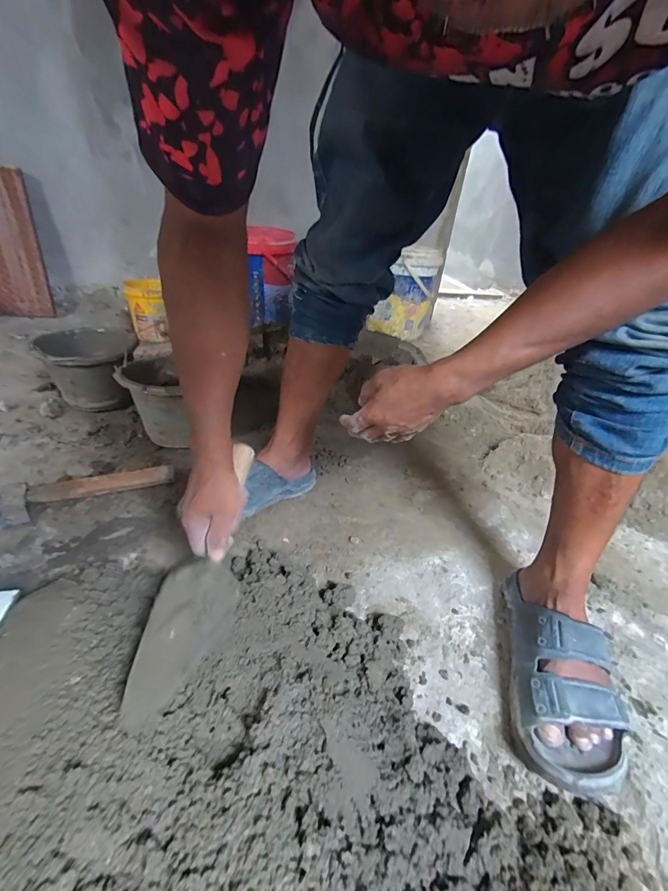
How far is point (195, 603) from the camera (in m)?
0.395
